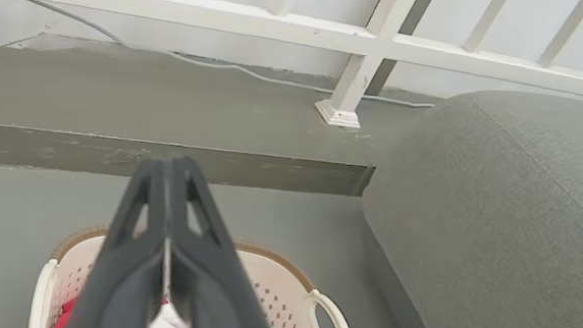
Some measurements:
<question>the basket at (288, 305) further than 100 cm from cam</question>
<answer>No</answer>
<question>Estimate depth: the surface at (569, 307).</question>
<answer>48.7 cm</answer>
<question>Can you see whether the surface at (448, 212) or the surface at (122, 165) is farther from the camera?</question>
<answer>The surface at (122, 165)</answer>
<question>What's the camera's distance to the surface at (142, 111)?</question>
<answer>77.2 cm</answer>
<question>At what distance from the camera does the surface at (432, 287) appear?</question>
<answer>61.0 cm</answer>
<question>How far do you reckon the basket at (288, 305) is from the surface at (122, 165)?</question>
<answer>33.7 cm</answer>
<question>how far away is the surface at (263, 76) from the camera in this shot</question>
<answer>102.5 cm</answer>
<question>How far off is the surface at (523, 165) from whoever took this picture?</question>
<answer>56.9 cm</answer>
